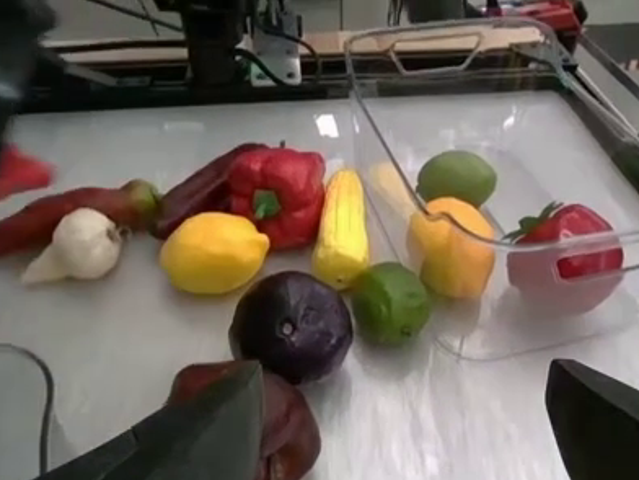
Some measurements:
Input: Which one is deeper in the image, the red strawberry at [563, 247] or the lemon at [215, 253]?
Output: the lemon
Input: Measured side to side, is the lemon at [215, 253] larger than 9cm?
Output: no
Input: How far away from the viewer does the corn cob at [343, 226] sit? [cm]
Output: approximately 36.4cm
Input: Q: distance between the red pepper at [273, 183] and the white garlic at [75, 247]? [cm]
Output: approximately 14.0cm
